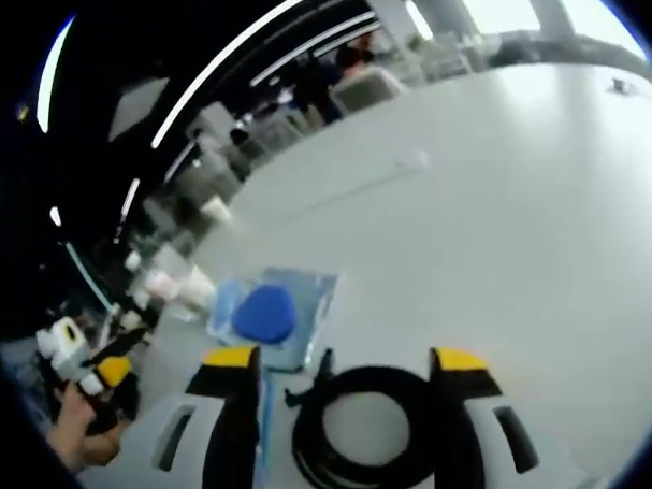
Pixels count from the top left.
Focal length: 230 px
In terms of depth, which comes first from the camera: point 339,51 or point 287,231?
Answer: Point 287,231
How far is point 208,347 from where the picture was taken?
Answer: 29 cm
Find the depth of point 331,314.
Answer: 22 cm
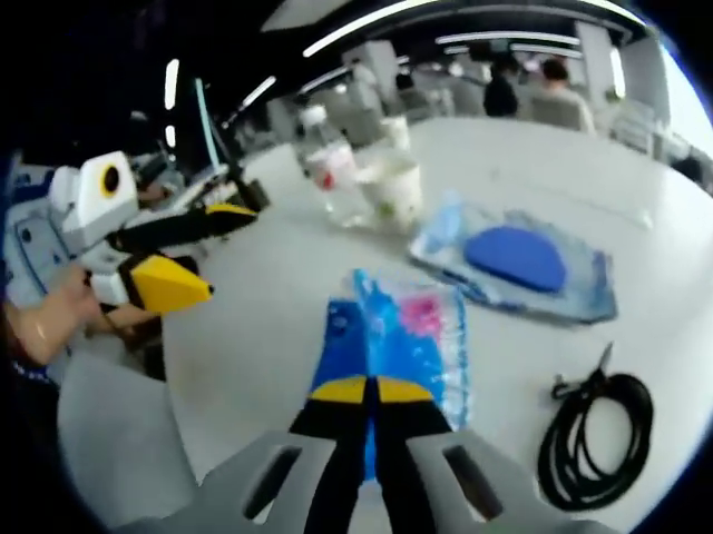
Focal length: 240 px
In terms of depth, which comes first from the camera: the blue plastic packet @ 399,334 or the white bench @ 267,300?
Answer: The blue plastic packet
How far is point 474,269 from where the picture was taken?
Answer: 21 cm
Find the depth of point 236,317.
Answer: 27 cm
